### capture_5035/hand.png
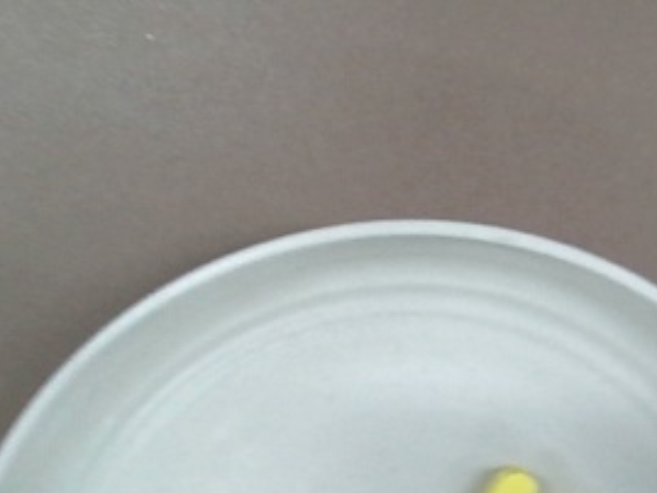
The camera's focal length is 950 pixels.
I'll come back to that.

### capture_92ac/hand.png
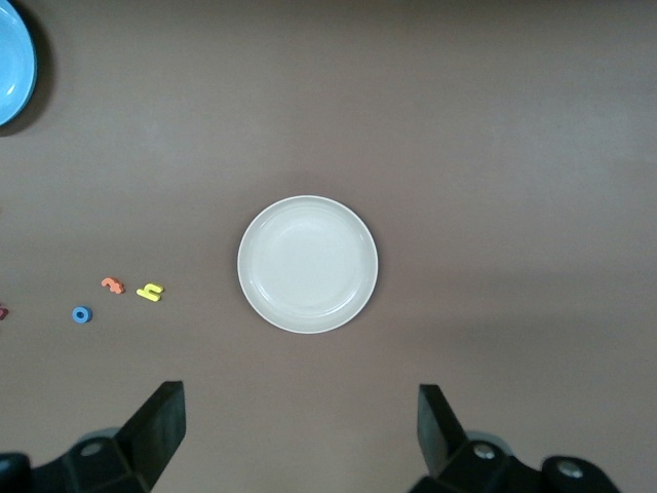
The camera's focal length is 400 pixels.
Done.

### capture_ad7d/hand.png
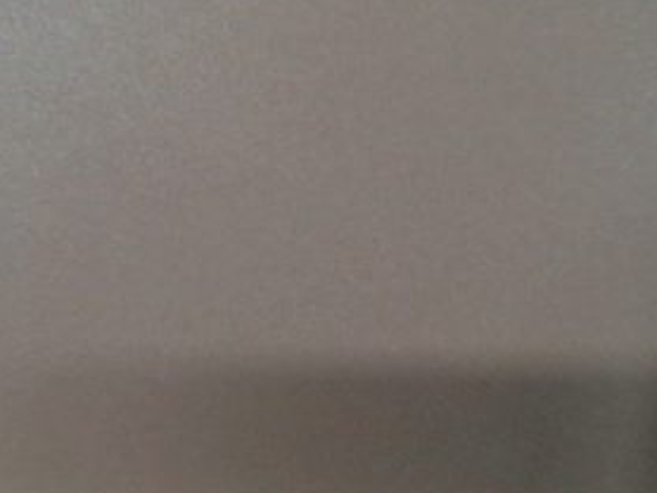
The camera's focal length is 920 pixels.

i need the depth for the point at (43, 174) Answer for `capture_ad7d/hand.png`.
It's roughly 20.2 cm from the lens.

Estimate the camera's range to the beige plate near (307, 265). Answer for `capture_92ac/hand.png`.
Estimated at 58.3 cm.

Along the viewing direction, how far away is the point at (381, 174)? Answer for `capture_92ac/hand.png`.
56.8 cm, roughly.

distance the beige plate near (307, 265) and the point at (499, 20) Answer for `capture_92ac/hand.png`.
That's roughly 42.9 cm.

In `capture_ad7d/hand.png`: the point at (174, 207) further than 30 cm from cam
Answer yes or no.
no

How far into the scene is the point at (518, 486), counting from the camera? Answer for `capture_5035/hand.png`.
About 20.6 cm.

